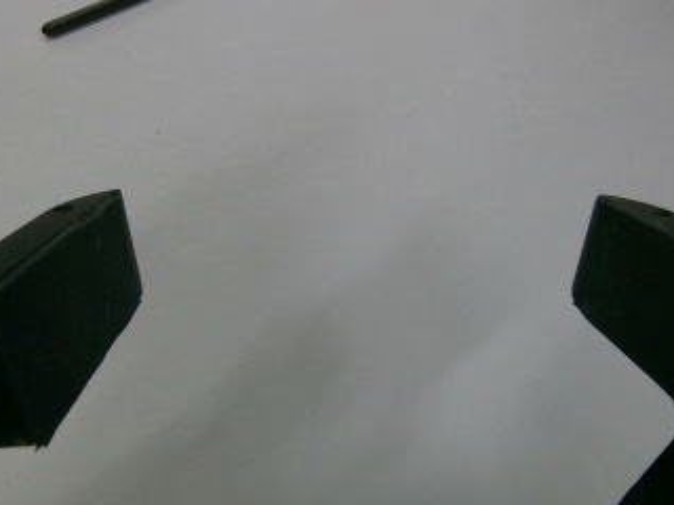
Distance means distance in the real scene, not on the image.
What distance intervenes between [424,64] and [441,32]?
0.024 m

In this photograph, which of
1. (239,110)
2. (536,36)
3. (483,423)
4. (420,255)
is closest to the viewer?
(483,423)

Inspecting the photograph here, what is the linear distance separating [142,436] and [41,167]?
111mm

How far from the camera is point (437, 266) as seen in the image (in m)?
0.164

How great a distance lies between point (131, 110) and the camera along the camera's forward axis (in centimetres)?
18.6

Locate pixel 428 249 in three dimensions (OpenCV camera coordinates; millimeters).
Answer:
(33, -1, 167)

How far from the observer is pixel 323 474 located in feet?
0.433

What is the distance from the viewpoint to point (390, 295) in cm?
15.8

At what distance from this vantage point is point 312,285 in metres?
0.158

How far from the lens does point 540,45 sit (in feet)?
0.709

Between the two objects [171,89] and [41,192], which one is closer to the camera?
[41,192]

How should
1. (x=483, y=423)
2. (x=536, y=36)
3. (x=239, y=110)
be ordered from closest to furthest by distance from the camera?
(x=483, y=423)
(x=239, y=110)
(x=536, y=36)

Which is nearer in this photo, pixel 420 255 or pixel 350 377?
pixel 350 377

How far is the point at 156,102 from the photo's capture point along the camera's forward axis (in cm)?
18.9

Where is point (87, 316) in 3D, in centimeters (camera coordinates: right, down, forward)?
(-4.1, 1.0, 7.3)

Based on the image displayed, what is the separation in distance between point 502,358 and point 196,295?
0.104 m

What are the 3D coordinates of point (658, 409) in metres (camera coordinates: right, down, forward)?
(0.103, 0.050, 0.147)

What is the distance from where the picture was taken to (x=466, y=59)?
20.9 cm

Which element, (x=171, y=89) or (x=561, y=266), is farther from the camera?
(x=171, y=89)

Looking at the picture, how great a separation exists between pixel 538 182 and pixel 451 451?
0.357 feet

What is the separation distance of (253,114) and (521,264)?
0.396 ft

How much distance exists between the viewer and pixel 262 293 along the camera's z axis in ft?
0.509

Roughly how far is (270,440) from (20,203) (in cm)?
12.5
